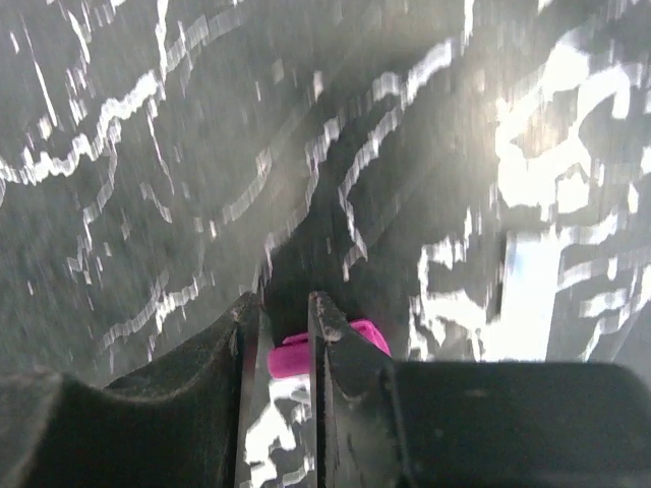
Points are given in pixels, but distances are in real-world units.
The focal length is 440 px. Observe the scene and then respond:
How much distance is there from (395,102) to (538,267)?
2.56 inches

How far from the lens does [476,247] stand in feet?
0.449

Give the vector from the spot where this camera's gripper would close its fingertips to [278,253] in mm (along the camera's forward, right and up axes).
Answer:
(1, -1, 16)

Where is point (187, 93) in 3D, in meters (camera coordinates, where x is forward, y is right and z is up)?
(0.137, -0.044, 0.048)

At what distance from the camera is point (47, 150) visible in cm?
15.2

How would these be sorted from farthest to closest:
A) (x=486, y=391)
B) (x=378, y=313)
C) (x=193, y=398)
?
(x=378, y=313) → (x=193, y=398) → (x=486, y=391)

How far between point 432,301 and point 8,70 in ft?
0.536

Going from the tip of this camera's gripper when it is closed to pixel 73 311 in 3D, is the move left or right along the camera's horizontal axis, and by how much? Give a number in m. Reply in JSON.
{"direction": "left", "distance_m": 0.087}

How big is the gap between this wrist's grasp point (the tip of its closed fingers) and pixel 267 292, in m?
0.008

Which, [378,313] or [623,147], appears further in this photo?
[378,313]

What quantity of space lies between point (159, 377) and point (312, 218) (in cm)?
8.0

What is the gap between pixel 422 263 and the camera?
0.141 metres

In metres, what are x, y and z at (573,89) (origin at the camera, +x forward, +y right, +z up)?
(0.120, 0.065, 0.041)

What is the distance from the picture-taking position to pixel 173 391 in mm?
62

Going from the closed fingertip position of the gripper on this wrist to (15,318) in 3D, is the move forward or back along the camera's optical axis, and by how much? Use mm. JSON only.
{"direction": "forward", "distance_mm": 32}

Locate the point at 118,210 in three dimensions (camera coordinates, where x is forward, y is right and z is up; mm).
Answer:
(155, -75, 12)

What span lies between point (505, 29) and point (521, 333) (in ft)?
0.294

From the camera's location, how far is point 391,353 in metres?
0.154

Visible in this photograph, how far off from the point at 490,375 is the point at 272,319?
0.128m

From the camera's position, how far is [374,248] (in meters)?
0.143

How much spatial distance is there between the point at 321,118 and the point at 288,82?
0.014 metres

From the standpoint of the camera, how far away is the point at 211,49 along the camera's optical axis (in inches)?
5.19

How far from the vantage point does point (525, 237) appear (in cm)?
13.3

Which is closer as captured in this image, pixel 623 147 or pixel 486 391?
pixel 486 391

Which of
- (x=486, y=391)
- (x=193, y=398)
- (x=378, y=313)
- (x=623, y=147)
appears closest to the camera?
(x=486, y=391)

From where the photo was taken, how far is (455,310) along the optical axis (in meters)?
0.144
